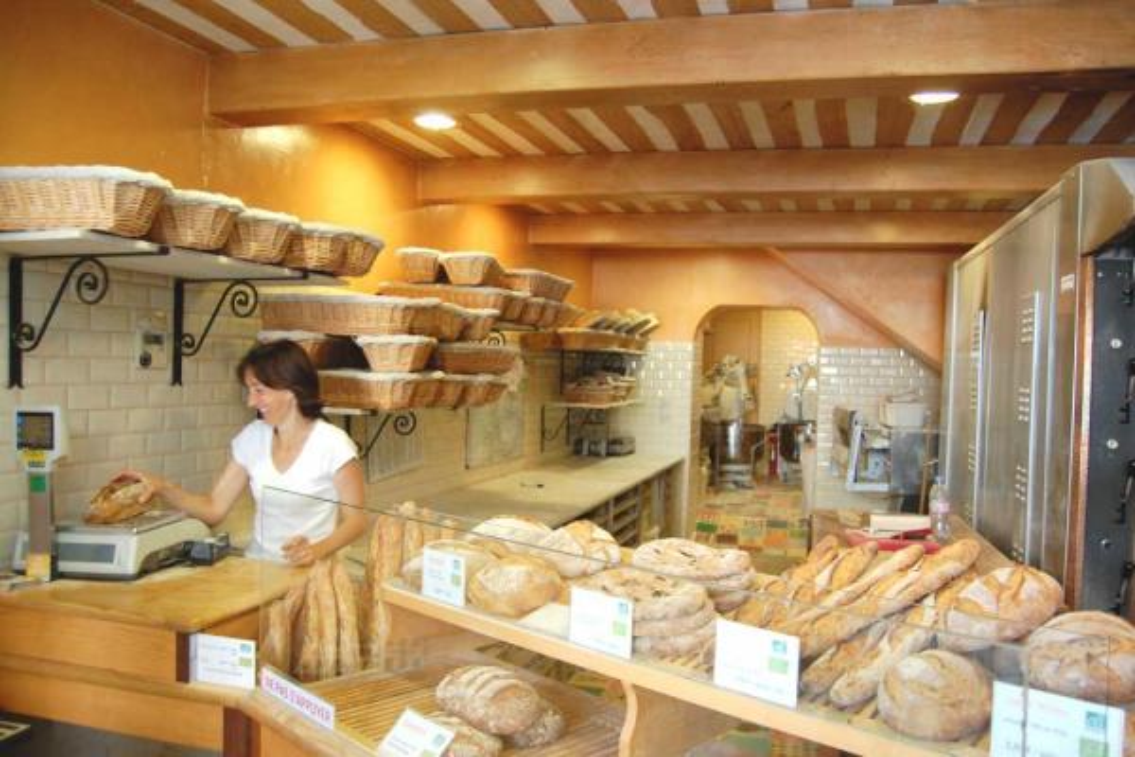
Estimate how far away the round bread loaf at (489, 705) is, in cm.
166.6
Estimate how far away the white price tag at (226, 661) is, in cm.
219.3
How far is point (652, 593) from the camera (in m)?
1.474
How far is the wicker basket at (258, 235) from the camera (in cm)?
292.6
